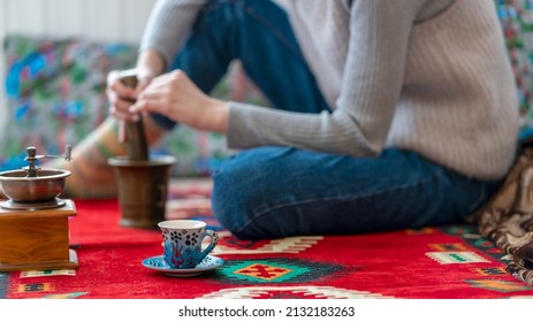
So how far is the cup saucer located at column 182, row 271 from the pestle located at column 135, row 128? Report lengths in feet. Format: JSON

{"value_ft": 1.6}

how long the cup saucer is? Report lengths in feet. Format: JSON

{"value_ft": 0.4}

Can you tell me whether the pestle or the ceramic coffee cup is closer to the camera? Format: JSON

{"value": "ceramic coffee cup"}

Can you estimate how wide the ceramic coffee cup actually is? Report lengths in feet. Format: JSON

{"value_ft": 0.2}

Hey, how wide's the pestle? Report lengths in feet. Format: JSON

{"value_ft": 0.1}

